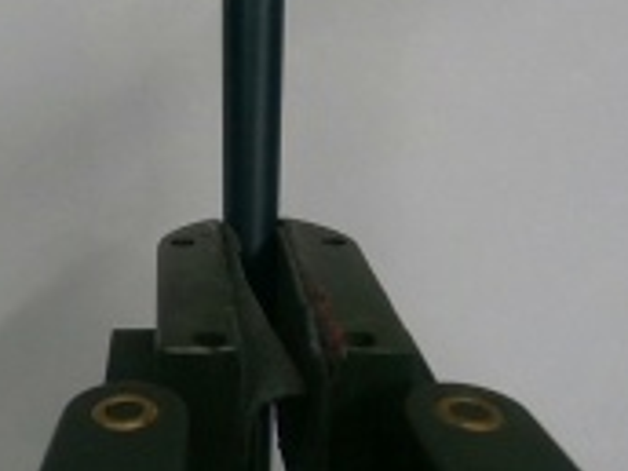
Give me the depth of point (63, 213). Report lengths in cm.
14.2 centimetres.
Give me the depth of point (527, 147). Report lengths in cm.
17.3 centimetres.
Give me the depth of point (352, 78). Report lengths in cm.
16.8 centimetres.
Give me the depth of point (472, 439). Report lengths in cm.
6.9 centimetres.
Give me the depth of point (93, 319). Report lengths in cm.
13.6 centimetres.
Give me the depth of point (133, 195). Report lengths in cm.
14.7 centimetres.
